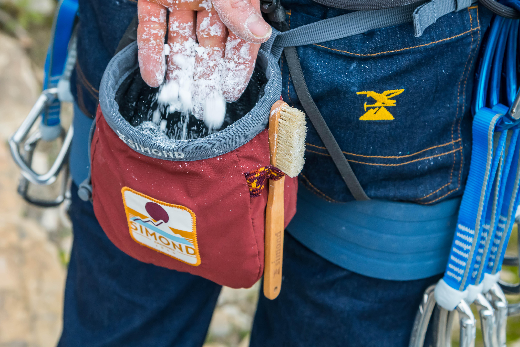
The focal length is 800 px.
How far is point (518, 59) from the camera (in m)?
0.740
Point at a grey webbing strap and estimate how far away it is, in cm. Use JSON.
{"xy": [415, 12], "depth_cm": 66.9}
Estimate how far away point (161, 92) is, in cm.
74.6
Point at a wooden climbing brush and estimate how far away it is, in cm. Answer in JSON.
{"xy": [291, 165], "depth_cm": 65.6}
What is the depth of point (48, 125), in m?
0.977
